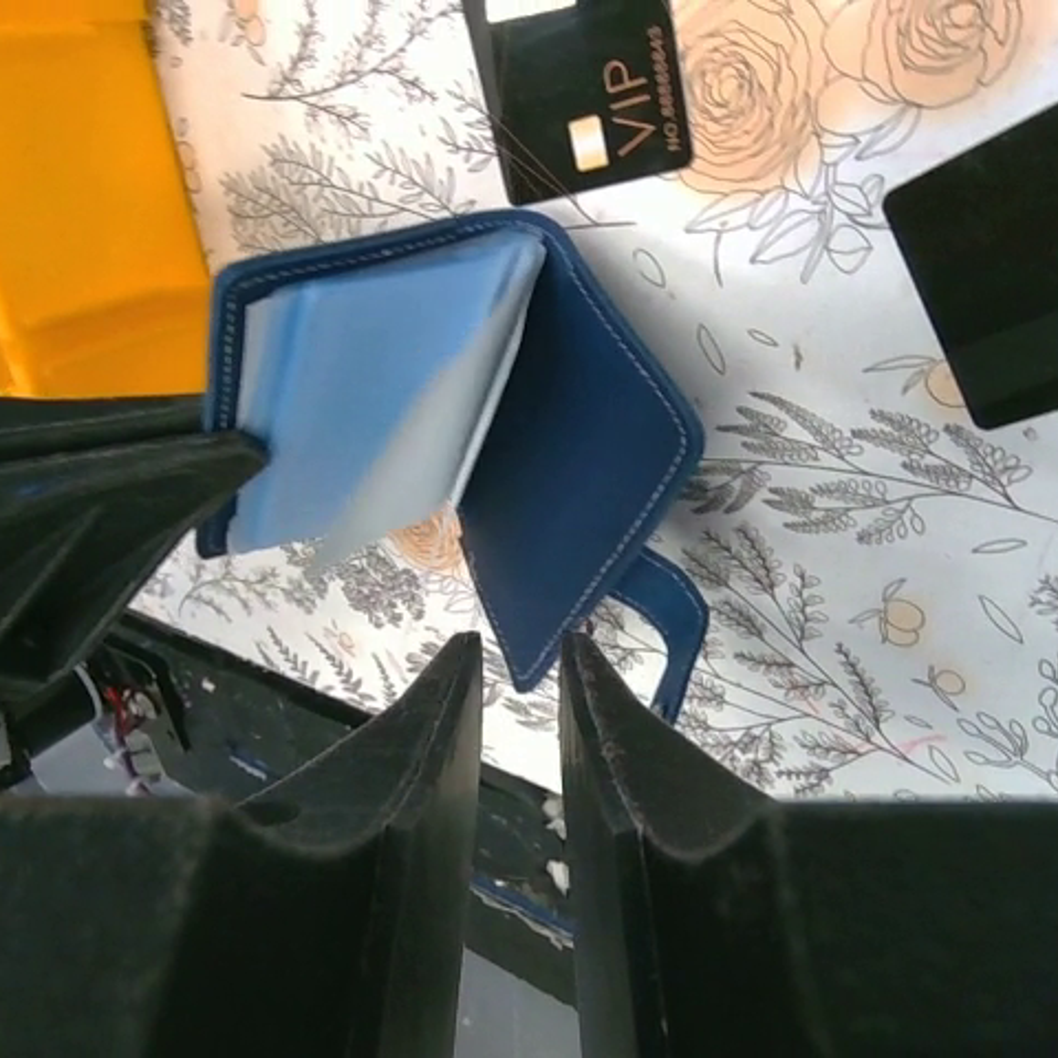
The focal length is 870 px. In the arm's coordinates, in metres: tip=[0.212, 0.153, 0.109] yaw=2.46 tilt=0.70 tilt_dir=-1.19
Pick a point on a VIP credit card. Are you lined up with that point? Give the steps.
VIP credit card: pixel (583, 78)
Spot straight below the gripper: (751, 455)
Error right in the image ≈ -0.053 m
Error up in the image ≈ 0.082 m
Image right, in the arm's axes = (cos(yaw), sin(yaw)) = (cos(2.46), sin(2.46)) = (-0.777, 0.630)
Image up, in the arm's axes = (-sin(yaw), cos(yaw)) = (-0.630, -0.777)
Move = error right · image right + error up · image up = -0.053 · (-0.777, 0.630) + 0.082 · (-0.630, -0.777) = (-0.010, -0.097) m
Target = tip + move = (0.212, 0.153) + (-0.010, -0.097) = (0.202, 0.056) m
Distance to move = √((-0.010)² + (-0.097)²) = 0.098 m
Lined up (within 0.02 m)? 0.098 ≥ 0.02, so no
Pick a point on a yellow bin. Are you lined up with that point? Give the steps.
Yellow bin: pixel (9, 232)
Spot straight below the gripper: (751, 455)
Error right in the image ≈ -0.202 m
Error up in the image ≈ 0.041 m
Image right, in the arm's axes = (cos(yaw), sin(yaw)) = (cos(2.46), sin(2.46)) = (-0.777, 0.630)
Image up, in the arm's axes = (-sin(yaw), cos(yaw)) = (-0.630, -0.777)
Move = error right · image right + error up · image up = -0.202 · (-0.777, 0.630) + 0.041 · (-0.630, -0.777) = (0.131, -0.159) m
Target = tip + move = (0.212, 0.153) + (0.131, -0.159) = (0.343, -0.006) m
Distance to move = √(0.131² + (-0.159)²) = 0.206 m
Lined up (within 0.02 m)? 0.206 ≥ 0.02, so no
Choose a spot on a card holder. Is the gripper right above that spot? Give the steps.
Card holder: pixel (594, 446)
Spot straight below the gripper: (751, 455)
Error right in the image ≈ -0.023 m
Error up in the image ≈ 0.010 m
Image right, in the arm's axes = (cos(yaw), sin(yaw)) = (cos(2.46), sin(2.46)) = (-0.777, 0.630)
Image up, in the arm's axes = (-sin(yaw), cos(yaw)) = (-0.630, -0.777)
Move = error right · image right + error up · image up = -0.023 · (-0.777, 0.630) + 0.010 · (-0.630, -0.777) = (0.012, -0.022) m
Target = tip + move = (0.212, 0.153) + (0.012, -0.022) = (0.224, 0.131) m
Distance to move = √(0.012² + (-0.022)²) = 0.025 m
Lined up (within 0.02 m)? 0.025 ≥ 0.02, so no
